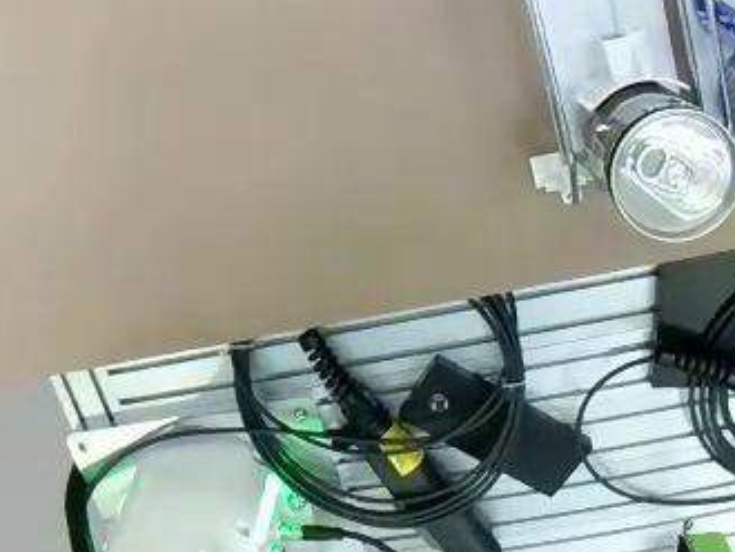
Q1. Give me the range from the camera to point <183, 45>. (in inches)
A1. Looks like 16.3 in.

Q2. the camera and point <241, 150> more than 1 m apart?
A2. No.

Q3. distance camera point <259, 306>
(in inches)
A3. Somewhere near 18.5 in.

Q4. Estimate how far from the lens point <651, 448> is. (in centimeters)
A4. I'd say 64.0 cm.

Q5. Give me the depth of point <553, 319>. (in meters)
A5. The camera is 0.605 m from point <553, 319>.

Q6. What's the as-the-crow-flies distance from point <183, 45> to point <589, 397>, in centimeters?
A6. 40.7 cm or so.

